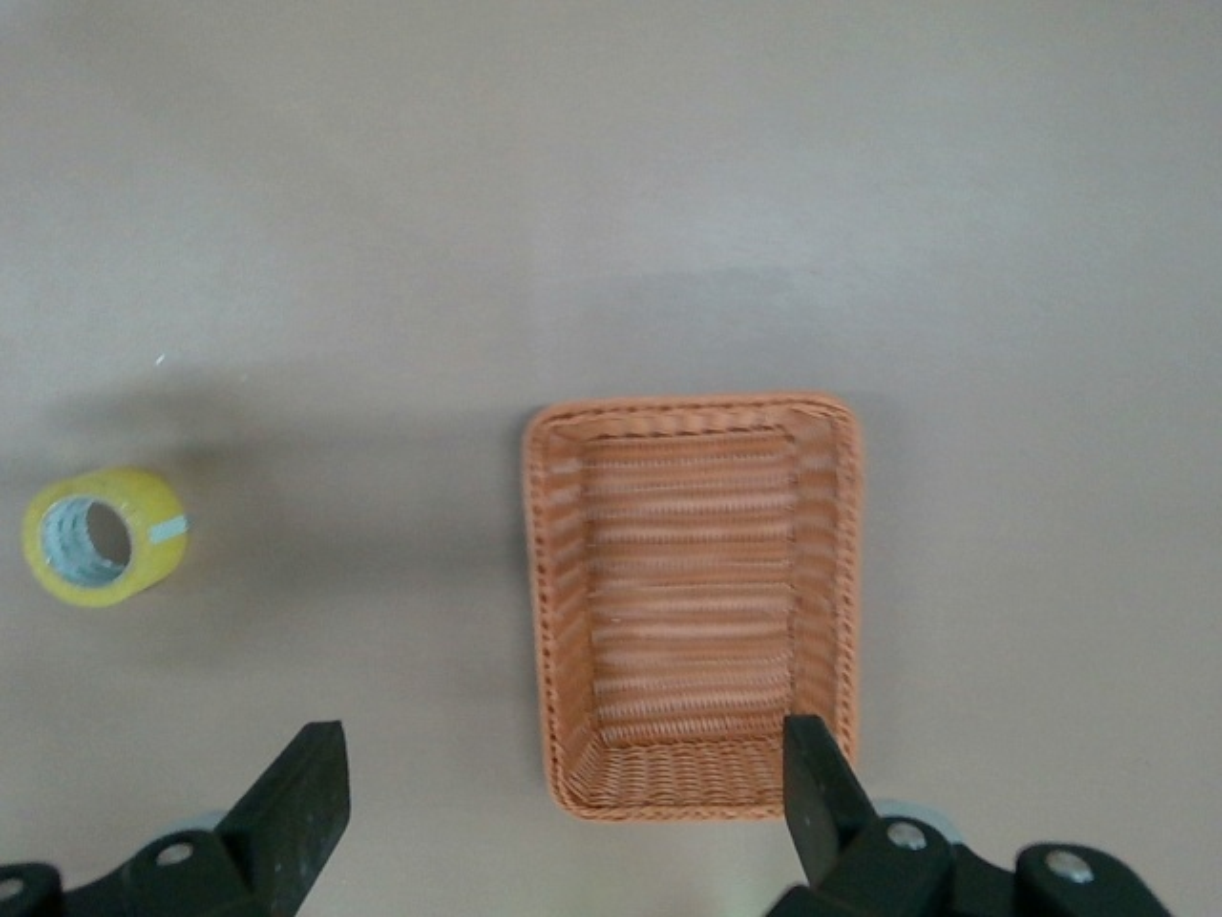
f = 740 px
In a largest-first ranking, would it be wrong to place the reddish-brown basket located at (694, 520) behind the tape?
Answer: yes
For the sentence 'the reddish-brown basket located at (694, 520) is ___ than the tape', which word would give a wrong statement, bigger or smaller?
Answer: smaller
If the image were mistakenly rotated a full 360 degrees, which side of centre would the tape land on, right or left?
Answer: left
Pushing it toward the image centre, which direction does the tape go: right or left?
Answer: right
